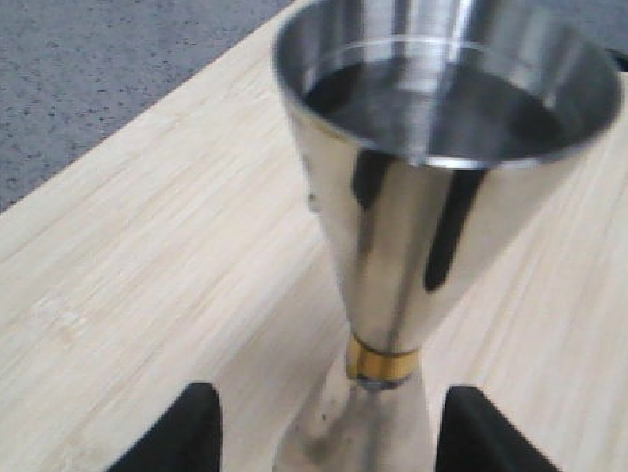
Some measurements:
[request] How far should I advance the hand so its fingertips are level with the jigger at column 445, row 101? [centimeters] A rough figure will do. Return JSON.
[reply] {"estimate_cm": 1}
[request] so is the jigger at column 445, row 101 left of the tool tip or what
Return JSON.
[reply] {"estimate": false}
